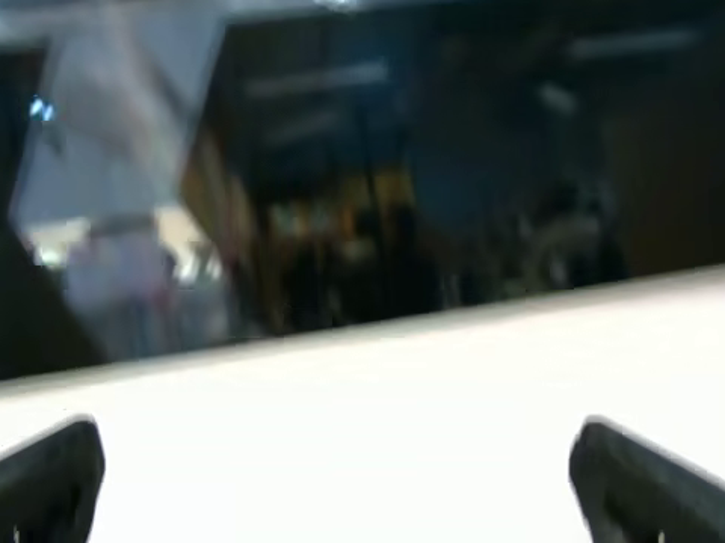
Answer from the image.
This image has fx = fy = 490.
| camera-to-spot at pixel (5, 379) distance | 22.1 inches |
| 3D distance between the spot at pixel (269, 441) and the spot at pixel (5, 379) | 12.9 inches |
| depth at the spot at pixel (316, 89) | 22.7 inches |
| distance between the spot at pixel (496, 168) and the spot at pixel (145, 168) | 16.6 inches |
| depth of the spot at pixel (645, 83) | 24.8 inches |
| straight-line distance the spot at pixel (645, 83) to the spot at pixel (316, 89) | 16.2 inches |
